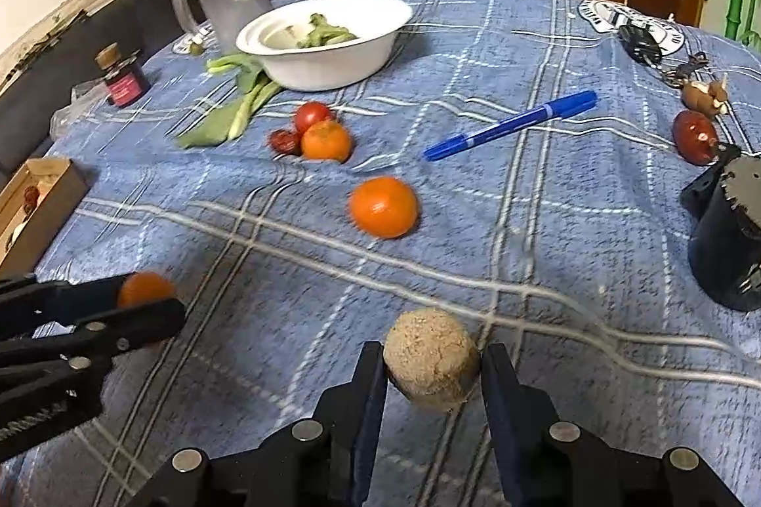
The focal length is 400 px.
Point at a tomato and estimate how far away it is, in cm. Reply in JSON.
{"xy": [313, 111], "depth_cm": 25.7}
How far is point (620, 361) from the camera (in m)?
0.15
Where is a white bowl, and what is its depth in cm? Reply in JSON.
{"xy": [372, 17], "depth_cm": 32.8}
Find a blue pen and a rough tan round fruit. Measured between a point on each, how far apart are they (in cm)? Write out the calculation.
Blue pen: at (576, 103), depth ≈ 25.8 cm
Rough tan round fruit: at (430, 354), depth ≈ 10.8 cm
Difference in the image plane ≈ 16.7 cm
Depth difference = 25.8 − 10.8 = 15.0 cm
Distance = √(difference in the image plane² + depth difference²) = √(16.7² + 15.0²) = 22.4 cm
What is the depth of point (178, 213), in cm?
22.7
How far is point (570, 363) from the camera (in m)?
0.15
